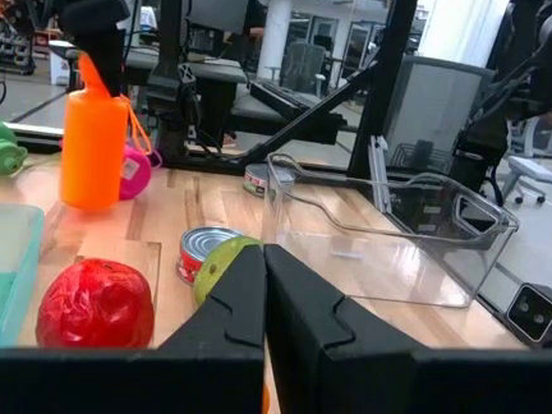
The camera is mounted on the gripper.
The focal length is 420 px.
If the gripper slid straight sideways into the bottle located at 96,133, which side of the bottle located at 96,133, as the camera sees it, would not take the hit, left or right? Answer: left
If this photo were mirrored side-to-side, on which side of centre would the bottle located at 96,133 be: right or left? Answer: right
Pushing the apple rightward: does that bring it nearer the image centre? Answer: yes
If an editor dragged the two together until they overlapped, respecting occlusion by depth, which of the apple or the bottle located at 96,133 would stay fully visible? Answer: the apple
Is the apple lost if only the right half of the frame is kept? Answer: yes
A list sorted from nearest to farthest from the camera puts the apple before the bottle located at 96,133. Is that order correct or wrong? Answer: correct
